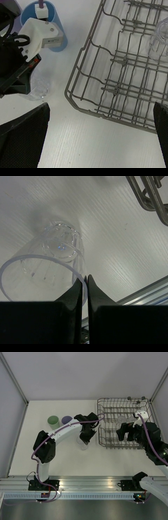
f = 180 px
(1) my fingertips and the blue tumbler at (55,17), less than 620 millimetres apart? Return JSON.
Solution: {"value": true}
